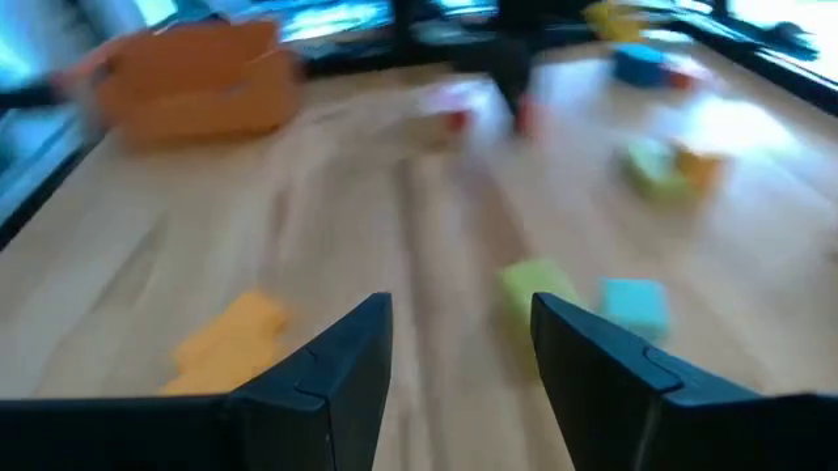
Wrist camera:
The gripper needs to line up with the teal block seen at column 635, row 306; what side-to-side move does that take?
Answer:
Right 9.5 cm
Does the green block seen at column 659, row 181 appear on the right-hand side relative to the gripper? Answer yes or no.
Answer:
Yes
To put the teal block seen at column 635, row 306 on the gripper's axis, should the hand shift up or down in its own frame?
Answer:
Down
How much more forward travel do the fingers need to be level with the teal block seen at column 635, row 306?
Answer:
9.3 cm
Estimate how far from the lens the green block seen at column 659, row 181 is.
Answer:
31.3 cm
